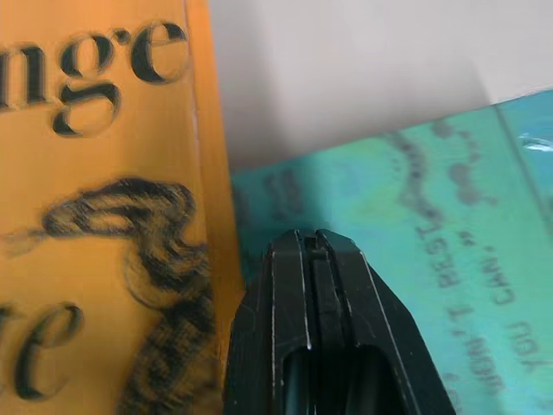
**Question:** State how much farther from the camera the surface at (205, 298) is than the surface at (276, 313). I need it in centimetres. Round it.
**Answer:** 3

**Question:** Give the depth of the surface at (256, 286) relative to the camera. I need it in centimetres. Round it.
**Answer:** 7

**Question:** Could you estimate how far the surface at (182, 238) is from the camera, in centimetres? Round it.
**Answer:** 10

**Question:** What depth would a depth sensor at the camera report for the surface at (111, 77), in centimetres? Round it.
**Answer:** 11

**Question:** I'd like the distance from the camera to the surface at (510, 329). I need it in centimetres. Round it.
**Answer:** 9

